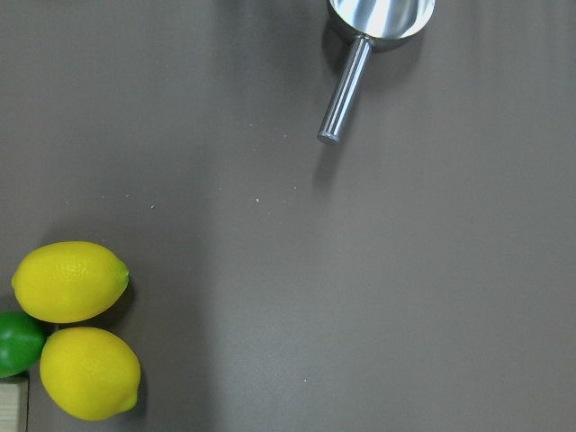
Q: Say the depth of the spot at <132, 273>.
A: 385 mm.
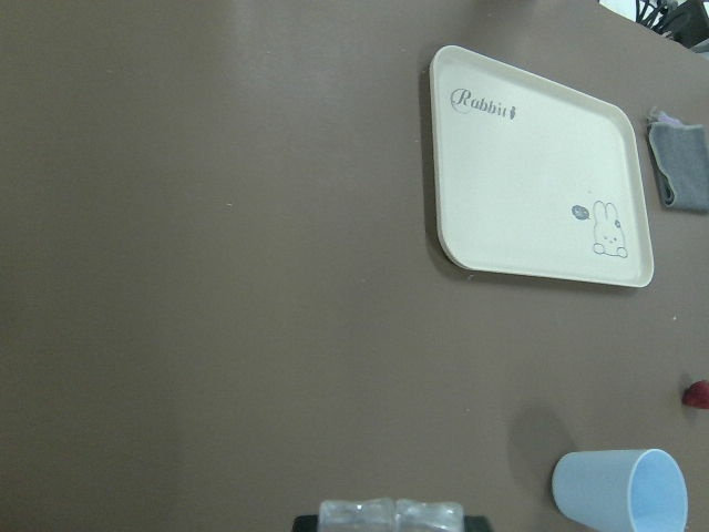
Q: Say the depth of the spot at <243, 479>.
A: 332 mm.
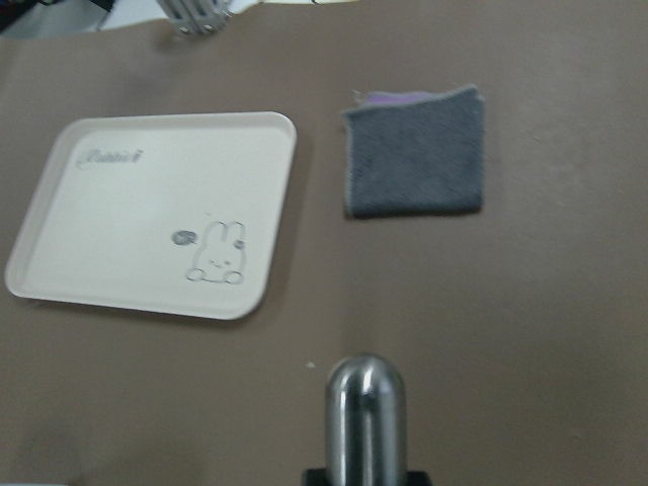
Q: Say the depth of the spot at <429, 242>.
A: 406 mm.
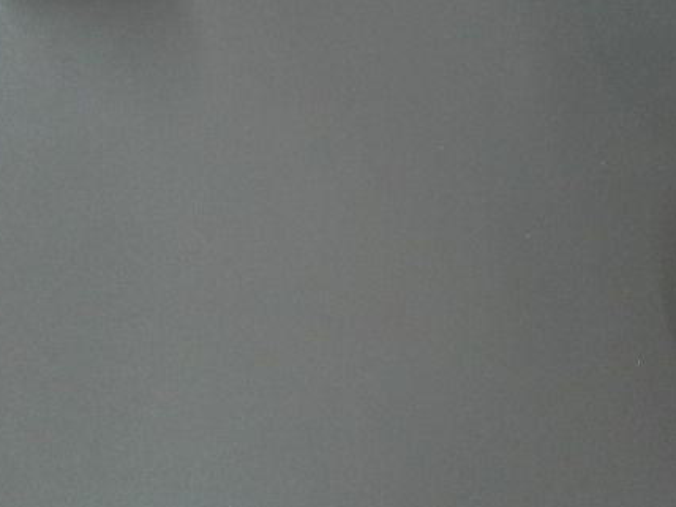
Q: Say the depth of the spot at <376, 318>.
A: 420 mm.
